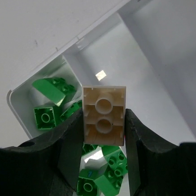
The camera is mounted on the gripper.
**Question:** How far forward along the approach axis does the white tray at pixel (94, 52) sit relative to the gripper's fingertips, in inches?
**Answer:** Still 4.2in.

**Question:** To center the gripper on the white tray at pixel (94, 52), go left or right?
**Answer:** The white tray at pixel (94, 52)? left.

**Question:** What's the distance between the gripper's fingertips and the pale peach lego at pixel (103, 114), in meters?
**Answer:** Approximately 0.015m.

